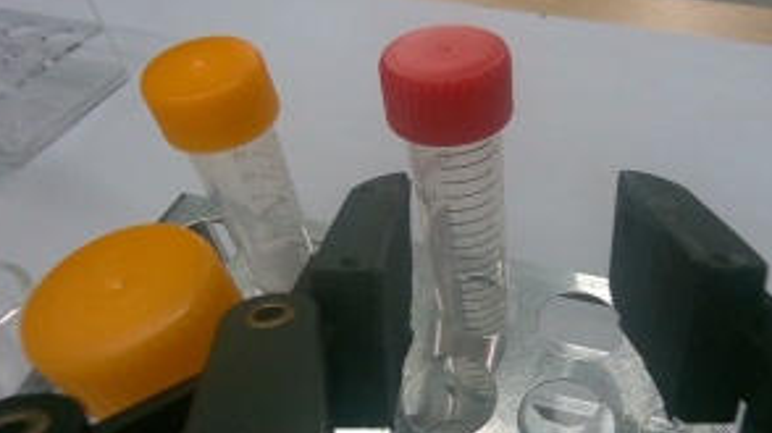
To push the orange-capped tube @ (127, 308) away from the red cap @ (447, 61), should I put my hand on the right or left side of the orange-capped tube @ (127, 308), as seen from the camera?
A: left B: right
Answer: B
If a sensor reports each object's distance from the lens in meters, which reading would be higher, the orange-capped tube @ (127, 308) or the red cap @ (447, 61)?
A: the red cap B: the orange-capped tube
Answer: A
Does the orange-capped tube @ (127, 308) lie within pixel columns width / 2 to width?
A: no B: yes
Answer: A
